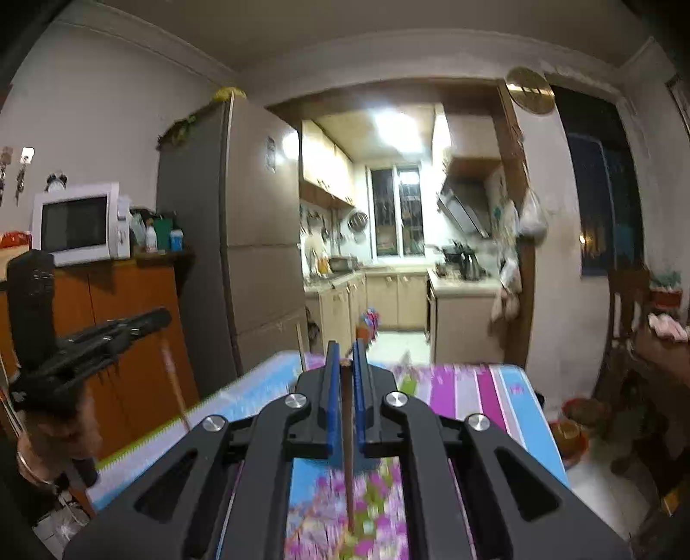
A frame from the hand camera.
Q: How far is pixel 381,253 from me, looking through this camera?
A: 371 cm
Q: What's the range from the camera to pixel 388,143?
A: 286 cm
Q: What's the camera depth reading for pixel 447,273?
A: 212 cm
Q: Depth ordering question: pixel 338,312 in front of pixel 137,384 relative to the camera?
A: No
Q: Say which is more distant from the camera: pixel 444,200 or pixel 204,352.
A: Pixel 444,200
